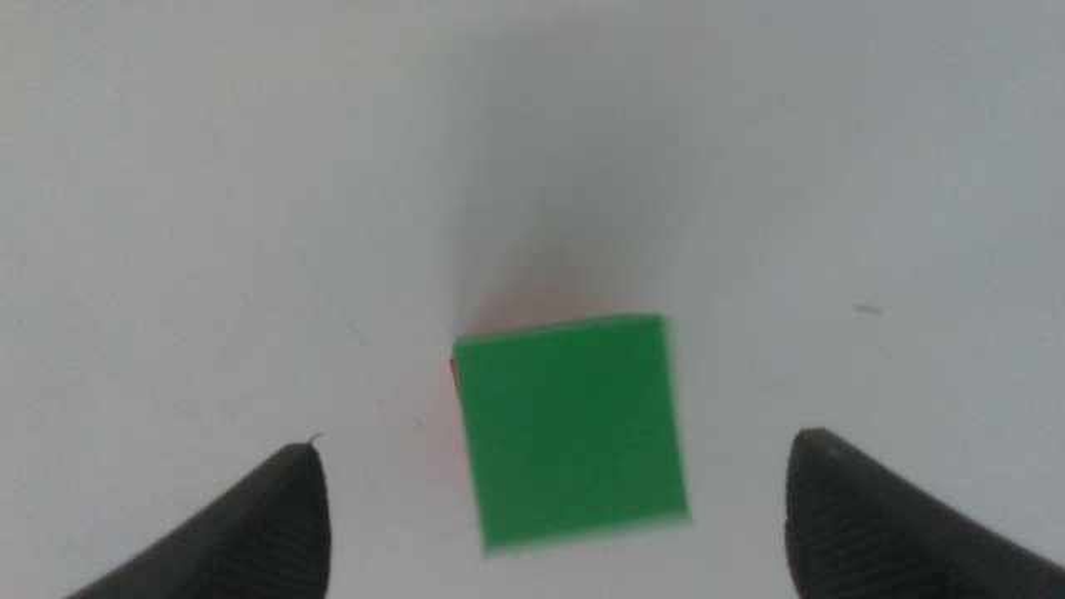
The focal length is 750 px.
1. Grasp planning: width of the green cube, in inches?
Approximately 1.8 inches
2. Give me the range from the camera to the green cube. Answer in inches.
Approximately 6.7 inches
